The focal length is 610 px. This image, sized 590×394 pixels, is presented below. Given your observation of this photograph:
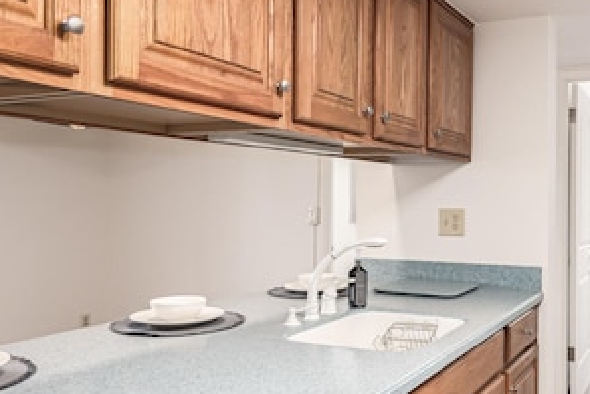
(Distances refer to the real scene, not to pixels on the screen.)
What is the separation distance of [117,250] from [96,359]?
2.23 meters

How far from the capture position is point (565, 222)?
3.39 meters

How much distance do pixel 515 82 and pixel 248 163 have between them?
1262mm

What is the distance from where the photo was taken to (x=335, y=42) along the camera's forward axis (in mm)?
1763

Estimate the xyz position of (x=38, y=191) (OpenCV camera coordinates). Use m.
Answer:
(-1.45, -0.03, 3.89)

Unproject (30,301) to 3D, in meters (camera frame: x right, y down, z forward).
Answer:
(-1.51, 0.62, 3.92)

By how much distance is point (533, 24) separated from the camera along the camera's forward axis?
254 cm

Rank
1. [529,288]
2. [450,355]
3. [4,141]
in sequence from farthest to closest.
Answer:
1. [4,141]
2. [529,288]
3. [450,355]

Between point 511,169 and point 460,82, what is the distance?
45 cm

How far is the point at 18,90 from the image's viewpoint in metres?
1.17

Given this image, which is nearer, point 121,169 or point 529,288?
point 529,288

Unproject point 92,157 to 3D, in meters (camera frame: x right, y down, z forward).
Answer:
(-1.16, -0.23, 3.90)

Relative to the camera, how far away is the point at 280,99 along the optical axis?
156 cm

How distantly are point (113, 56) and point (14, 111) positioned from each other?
1.22 feet

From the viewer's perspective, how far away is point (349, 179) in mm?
2833

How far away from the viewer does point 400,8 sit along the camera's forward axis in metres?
2.11

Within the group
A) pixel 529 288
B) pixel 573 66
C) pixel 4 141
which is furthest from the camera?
pixel 4 141

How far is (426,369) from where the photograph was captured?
4.60ft

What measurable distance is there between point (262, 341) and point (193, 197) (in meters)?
1.55

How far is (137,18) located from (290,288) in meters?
1.50

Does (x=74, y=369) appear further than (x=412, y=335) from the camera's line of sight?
No

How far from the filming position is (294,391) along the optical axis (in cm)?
123

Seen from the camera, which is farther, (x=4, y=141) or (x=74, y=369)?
(x=4, y=141)
